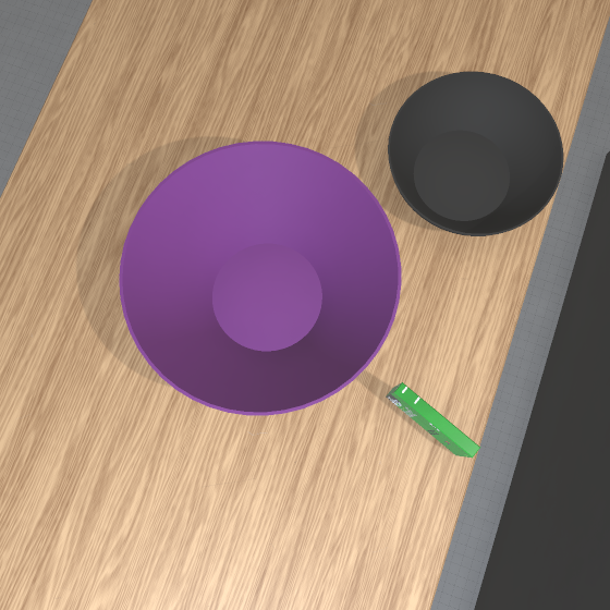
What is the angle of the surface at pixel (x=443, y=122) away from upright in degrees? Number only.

36

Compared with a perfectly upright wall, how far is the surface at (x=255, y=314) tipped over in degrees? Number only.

90

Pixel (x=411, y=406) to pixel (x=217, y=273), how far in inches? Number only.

9

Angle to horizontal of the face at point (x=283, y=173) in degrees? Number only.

58

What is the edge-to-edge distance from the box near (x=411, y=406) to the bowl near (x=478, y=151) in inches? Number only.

6

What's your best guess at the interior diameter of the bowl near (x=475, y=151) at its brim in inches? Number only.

7

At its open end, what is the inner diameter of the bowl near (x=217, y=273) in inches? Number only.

9

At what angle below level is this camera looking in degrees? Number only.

79

